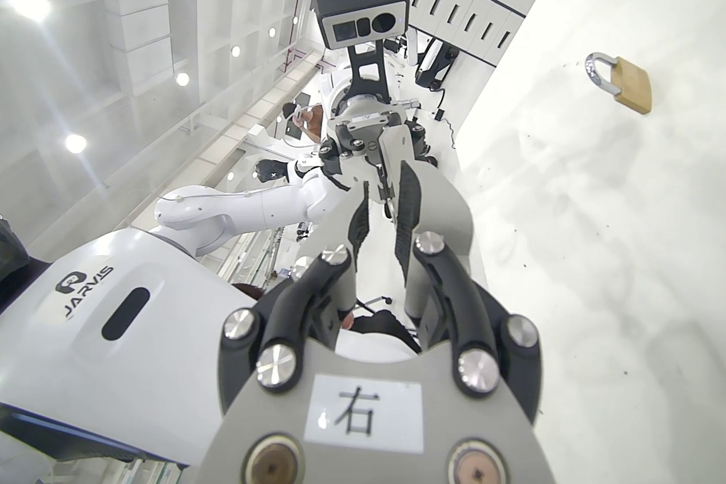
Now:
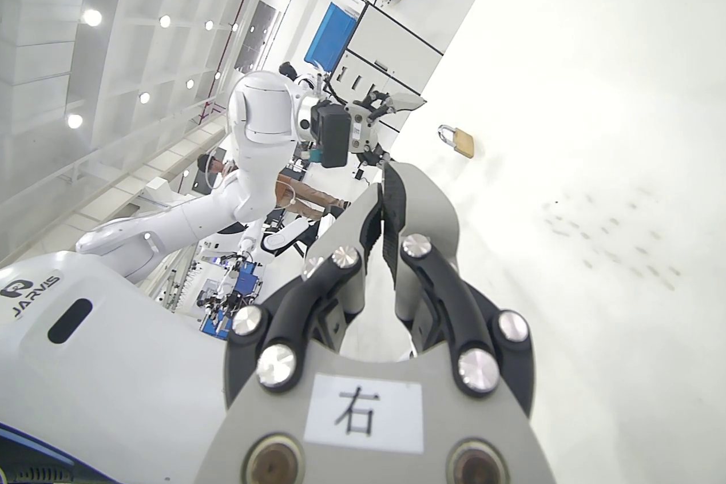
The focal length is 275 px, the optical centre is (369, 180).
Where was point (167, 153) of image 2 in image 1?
[261, 102]
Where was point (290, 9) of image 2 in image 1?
out of view
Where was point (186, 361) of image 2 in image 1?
hidden
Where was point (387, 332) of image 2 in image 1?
hidden
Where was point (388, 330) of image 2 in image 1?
hidden
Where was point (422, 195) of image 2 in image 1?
moved
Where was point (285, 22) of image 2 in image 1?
out of view
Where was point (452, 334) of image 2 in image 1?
on the gripper
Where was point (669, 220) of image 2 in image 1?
out of view
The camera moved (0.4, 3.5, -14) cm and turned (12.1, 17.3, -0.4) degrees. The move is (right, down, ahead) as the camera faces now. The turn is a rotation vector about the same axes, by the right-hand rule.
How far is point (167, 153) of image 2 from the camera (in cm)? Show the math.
Match in image 1: (261, 102)
Lens distortion: too large to triangulate
Estimated depth ≈ 548.3 cm
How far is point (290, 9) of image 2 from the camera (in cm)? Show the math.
Match in image 1: out of view, so can't triangulate
Estimated depth ≈ 588.3 cm
